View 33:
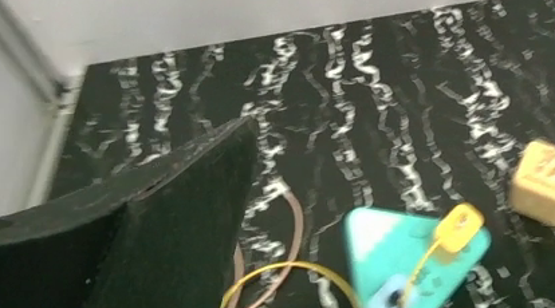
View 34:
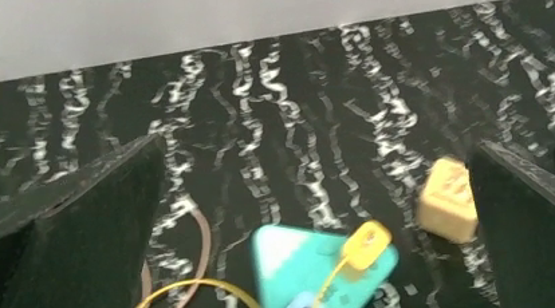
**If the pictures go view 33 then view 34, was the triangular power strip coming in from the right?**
Yes

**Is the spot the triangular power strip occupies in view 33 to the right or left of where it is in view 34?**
Right

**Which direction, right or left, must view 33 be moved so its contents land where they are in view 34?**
Left

